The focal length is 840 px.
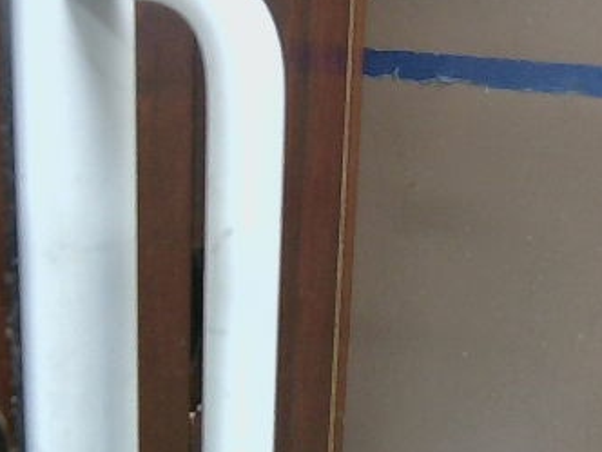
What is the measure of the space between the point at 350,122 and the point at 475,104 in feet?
0.14

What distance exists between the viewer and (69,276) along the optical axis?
0.14 m

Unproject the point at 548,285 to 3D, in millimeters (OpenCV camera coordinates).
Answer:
(81, 20, 273)

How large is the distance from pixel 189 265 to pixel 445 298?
0.441 ft

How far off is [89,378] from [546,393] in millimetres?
182

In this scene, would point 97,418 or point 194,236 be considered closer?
point 97,418

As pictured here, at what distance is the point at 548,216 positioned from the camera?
0.878ft

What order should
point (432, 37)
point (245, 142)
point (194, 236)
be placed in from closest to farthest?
point (245, 142), point (194, 236), point (432, 37)

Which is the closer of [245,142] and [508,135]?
[245,142]

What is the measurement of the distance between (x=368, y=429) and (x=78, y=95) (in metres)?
0.21

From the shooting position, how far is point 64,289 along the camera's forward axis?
0.446ft

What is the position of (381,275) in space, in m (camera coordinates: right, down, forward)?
(0.028, 0.017, 0.295)

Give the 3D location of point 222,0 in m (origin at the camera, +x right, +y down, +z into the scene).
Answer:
(-0.011, -0.032, 0.117)

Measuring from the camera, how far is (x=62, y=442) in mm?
142

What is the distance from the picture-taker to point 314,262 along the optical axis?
26.2 cm

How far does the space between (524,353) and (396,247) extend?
56mm

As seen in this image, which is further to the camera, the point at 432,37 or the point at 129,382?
the point at 432,37

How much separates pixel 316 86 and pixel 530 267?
0.310ft

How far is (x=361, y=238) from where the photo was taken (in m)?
0.29

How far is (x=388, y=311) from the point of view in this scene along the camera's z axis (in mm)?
297

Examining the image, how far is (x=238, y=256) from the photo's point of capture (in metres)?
0.12

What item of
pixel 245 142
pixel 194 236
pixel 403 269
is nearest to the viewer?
pixel 245 142

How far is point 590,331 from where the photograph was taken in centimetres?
27.1
